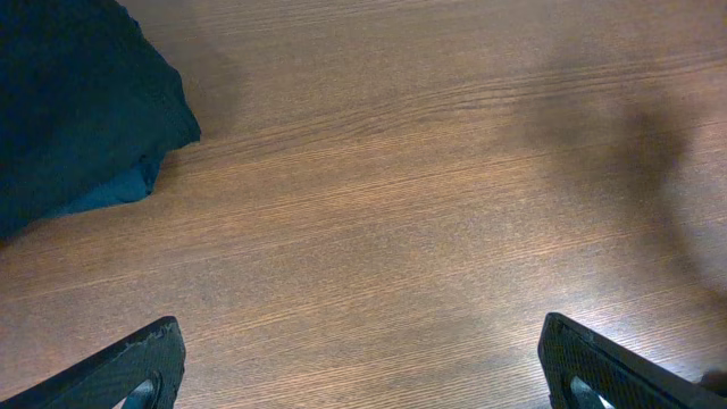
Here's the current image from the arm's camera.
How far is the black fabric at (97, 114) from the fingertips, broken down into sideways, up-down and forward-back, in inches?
Left by 9.2 inches, up by 0.1 inches, forward by 9.8 inches.
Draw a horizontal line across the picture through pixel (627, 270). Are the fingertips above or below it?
Below.
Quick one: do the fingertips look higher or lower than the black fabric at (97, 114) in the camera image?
Lower.
